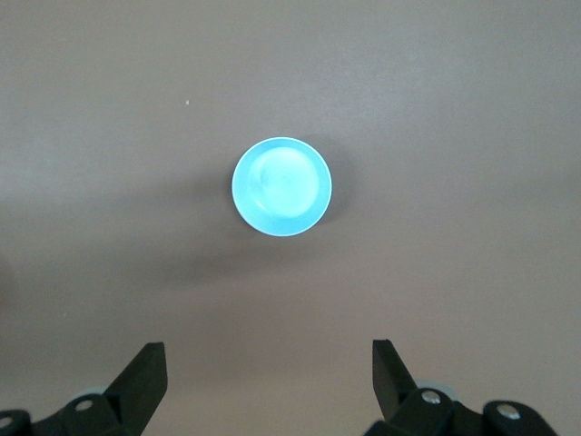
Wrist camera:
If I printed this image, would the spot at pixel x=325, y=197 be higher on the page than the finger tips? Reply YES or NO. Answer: YES
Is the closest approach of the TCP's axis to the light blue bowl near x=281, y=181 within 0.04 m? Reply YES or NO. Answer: NO
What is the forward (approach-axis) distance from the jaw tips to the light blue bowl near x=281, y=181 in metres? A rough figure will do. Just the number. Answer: 0.31
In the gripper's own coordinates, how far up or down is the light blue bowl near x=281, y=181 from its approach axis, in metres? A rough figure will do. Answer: up by 0.07
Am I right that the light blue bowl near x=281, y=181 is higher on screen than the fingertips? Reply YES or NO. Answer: YES
